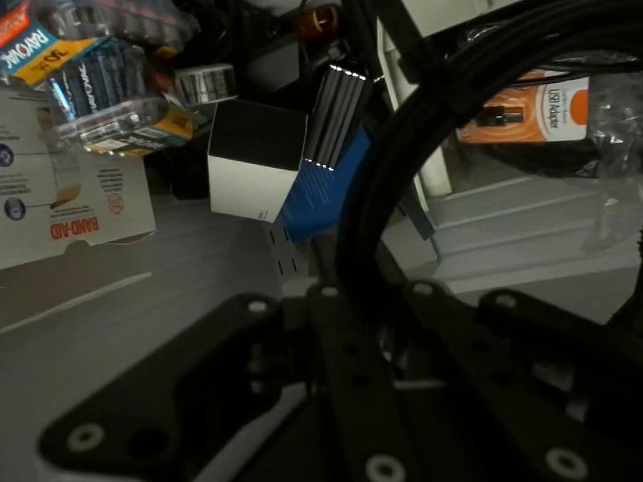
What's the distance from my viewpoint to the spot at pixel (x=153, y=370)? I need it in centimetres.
Roughly 9.1 centimetres
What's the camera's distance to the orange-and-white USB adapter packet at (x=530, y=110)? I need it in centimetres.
Roughly 39.5 centimetres
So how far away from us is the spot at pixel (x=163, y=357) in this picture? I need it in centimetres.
Roughly 9.5 centimetres
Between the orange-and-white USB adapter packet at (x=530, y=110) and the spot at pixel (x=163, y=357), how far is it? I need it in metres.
Roughly 0.378 metres
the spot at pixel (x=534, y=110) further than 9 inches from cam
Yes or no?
Yes
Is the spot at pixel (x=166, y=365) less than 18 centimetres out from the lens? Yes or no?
Yes
